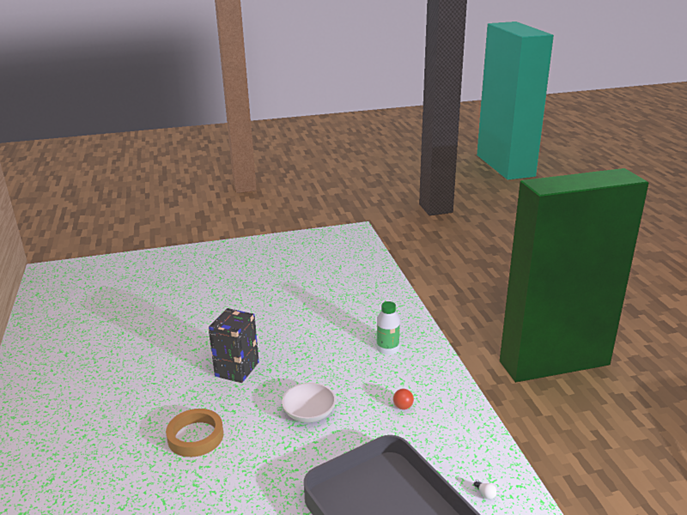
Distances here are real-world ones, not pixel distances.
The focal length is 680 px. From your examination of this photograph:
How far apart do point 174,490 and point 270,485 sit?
0.521 feet

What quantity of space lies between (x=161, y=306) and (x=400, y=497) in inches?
31.40

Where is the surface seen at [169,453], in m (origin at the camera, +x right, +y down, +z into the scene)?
(-0.310, 0.349, 1.214)

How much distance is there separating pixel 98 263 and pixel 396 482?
1082 millimetres

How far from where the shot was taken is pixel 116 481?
3.800 feet

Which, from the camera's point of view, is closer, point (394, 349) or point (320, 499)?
point (320, 499)

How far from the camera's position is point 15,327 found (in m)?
1.574

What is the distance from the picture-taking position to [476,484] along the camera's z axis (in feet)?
3.678

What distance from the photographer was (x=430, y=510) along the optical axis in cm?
109.1

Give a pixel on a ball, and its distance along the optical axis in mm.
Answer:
[403,399], 1283 mm

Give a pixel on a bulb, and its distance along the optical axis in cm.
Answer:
[486,489], 110.1 cm

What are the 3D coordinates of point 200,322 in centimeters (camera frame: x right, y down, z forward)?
(-33.1, 15.0, 158.0)

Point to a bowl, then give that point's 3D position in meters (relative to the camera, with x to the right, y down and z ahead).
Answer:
(308,402), at (-0.068, 0.281, 1.323)

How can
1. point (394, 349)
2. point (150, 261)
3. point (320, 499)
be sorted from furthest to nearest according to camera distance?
point (150, 261) → point (394, 349) → point (320, 499)

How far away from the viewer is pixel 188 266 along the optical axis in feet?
5.953

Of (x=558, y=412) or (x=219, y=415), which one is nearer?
(x=219, y=415)

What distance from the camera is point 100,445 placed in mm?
1234

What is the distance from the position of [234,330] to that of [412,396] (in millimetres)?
367

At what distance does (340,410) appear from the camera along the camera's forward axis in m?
1.306

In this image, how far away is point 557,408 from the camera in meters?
2.426
